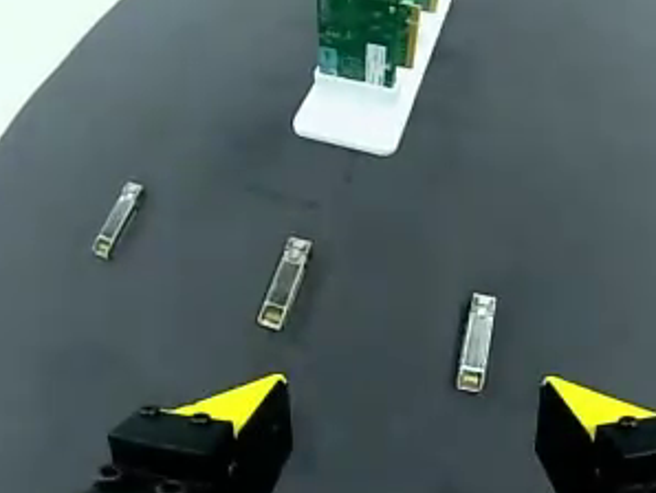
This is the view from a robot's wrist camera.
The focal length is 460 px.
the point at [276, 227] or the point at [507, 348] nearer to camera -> The point at [507, 348].
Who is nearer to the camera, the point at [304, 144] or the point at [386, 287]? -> The point at [386, 287].
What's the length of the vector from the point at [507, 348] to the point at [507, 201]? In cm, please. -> 10.6 centimeters.
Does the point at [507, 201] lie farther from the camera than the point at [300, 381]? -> Yes.
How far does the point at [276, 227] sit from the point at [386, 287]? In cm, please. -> 8.1 centimeters.
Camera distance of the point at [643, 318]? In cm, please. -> 25.0 centimeters.
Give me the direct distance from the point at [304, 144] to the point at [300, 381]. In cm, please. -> 17.0 centimeters.
